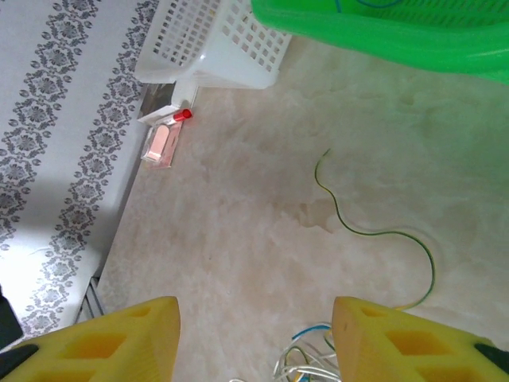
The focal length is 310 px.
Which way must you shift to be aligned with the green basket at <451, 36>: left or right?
right
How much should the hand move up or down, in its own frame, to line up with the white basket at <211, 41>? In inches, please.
up by 2.9
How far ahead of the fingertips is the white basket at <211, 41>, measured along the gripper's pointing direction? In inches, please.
9.2
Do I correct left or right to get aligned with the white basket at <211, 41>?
left
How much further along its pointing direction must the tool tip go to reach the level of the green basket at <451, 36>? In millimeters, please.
56
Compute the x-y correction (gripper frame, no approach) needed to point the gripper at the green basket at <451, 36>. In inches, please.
right by 2.8 / up by 3.0
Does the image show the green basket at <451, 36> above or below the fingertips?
above
